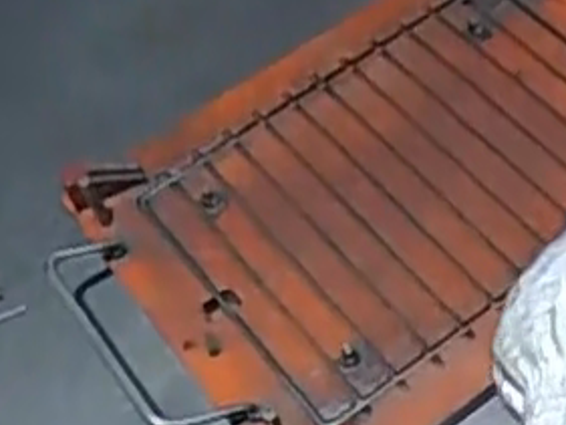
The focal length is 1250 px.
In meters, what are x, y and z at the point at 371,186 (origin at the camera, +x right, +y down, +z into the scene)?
(0.048, -0.014, 0.669)

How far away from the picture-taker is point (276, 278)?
639mm

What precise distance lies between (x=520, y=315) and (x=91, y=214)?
0.311 meters

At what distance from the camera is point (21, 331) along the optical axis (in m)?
0.657

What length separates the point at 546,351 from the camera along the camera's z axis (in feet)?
1.403

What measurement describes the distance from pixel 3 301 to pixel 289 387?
6.75 inches

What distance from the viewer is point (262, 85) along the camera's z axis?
71.4 centimetres

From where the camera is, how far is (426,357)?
0.590 m

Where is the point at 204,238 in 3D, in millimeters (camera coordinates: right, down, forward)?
(-40, 14, 661)

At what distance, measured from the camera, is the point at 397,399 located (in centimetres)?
58.1

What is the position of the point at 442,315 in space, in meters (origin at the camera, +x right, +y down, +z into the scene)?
(0.076, 0.050, 0.597)

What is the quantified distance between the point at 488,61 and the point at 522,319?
0.293 metres

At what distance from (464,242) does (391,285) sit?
4.5 cm

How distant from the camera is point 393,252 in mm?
636

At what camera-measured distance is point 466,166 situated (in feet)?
2.174

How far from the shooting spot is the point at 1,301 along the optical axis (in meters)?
0.678
